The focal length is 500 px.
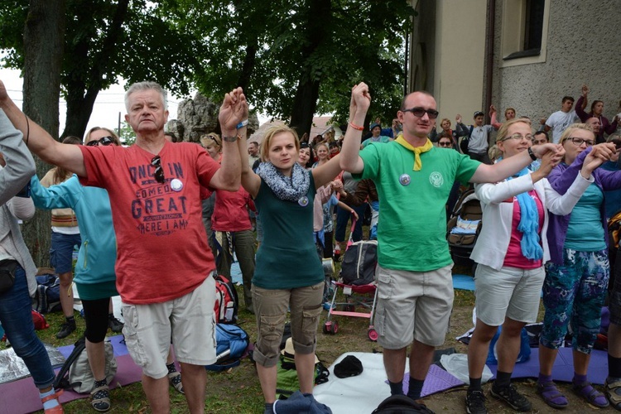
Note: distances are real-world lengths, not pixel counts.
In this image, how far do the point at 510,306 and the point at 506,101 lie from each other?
10.2 metres

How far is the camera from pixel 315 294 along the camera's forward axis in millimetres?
3225

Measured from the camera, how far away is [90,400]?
3824 mm

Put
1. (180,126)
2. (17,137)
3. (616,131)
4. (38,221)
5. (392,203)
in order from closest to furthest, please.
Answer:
(17,137) → (392,203) → (38,221) → (616,131) → (180,126)

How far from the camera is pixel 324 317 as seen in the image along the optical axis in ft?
18.6

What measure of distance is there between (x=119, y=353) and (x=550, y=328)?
3.73 metres

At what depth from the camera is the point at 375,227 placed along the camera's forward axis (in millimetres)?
6445

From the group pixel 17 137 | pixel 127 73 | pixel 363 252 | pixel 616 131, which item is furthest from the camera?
pixel 127 73

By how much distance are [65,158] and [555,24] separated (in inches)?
438

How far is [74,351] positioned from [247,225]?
2.33m

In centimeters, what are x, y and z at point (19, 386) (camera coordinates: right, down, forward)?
(-233, 144, 401)

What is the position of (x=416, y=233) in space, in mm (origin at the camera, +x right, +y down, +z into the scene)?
(652, 161, 3094)

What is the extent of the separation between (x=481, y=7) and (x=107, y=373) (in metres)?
12.8

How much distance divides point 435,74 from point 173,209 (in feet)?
44.0

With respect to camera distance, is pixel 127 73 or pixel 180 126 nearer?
pixel 127 73

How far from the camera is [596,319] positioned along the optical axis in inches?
145

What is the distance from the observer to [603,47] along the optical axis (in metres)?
9.81

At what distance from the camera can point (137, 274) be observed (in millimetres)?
2641

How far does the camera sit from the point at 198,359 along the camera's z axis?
2814 mm

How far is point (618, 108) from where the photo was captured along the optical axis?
9.51 meters

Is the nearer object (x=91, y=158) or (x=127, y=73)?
(x=91, y=158)

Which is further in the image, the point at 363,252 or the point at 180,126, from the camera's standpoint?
the point at 180,126

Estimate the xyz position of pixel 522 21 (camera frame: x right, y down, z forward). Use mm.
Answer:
(5211, -4561, 12289)
